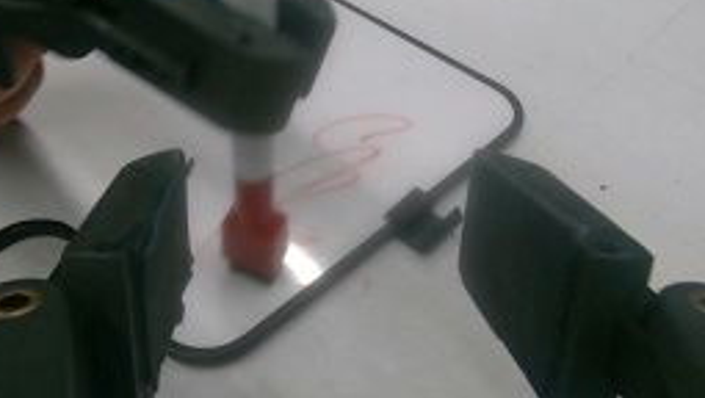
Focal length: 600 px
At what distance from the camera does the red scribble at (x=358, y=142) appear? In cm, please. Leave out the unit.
21.9
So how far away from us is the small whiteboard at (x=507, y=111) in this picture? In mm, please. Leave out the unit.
236
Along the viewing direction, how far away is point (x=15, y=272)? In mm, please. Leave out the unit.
177
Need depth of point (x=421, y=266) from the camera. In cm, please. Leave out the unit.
19.0
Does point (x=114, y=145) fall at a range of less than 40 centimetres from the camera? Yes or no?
yes
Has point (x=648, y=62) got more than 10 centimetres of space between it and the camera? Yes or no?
yes
